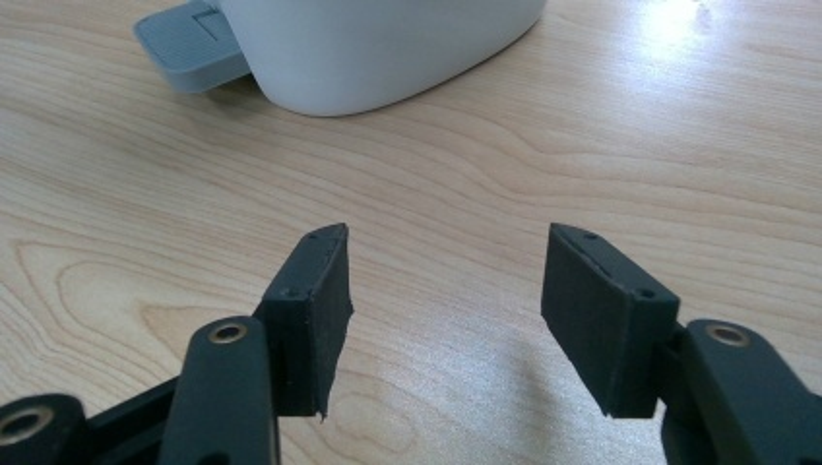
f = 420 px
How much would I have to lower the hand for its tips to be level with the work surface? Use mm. 29
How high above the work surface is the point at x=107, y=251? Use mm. 0
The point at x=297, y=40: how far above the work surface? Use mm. 41
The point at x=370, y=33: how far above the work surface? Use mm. 39
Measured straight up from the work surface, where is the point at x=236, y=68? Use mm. 25
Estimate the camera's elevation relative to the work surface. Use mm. 124
